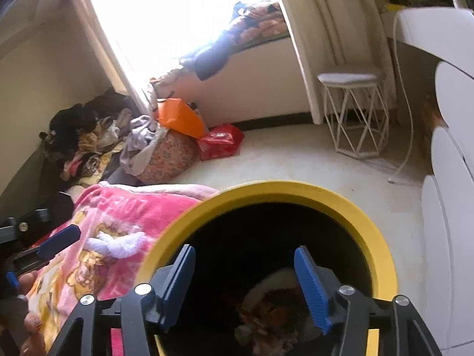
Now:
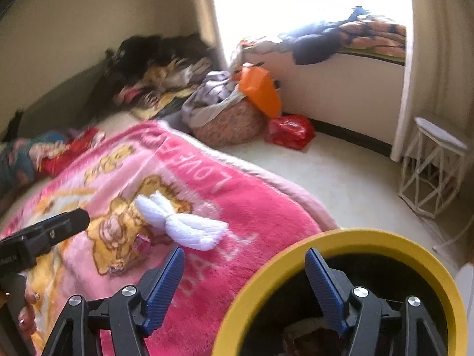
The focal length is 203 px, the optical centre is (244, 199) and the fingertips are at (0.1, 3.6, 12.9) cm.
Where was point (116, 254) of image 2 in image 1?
[88, 287]
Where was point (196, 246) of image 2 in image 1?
[127, 255]
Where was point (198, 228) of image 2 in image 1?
[126, 243]
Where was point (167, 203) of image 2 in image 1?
[107, 236]
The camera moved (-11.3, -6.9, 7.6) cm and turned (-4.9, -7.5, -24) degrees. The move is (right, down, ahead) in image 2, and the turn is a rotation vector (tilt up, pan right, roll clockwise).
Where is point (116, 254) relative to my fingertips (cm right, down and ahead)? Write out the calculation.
In image 1: (88, 287)
Lens distortion: too large to triangulate
Estimated depth ≈ 26.0 cm
Right of the camera ≈ -19.9 cm
Down from the camera ≈ 8.6 cm
Offset = (right, down, depth) - fingertips = (-19.9, 8.6, 26.0) - (0.1, 3.6, 12.9) = (-20.0, 5.0, 13.1) cm
Between the fingers? no
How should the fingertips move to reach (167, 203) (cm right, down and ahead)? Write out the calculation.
In image 1: (107, 236)
Lens distortion: too large to triangulate
Estimated depth ≈ 29.0 cm
Right of the camera ≈ -11.7 cm
Down from the camera ≈ 0.7 cm
Offset = (right, down, depth) - fingertips = (-11.7, 0.7, 29.0) - (0.1, 3.6, 12.9) = (-11.8, -2.9, 16.1) cm
Between the fingers? no
